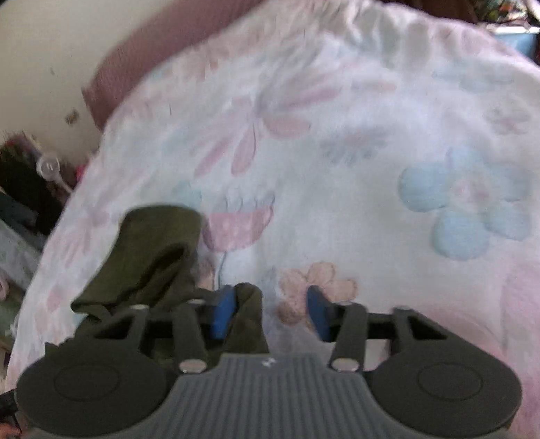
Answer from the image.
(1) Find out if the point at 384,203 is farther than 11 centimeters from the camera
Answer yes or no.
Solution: yes
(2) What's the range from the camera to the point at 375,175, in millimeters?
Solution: 255 millimeters
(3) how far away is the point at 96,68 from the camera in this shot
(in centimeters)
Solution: 149.5 centimeters
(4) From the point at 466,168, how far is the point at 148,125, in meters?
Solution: 1.101 meters
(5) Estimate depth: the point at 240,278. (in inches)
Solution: 10.4 inches
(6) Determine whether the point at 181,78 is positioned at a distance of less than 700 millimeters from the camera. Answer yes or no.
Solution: no
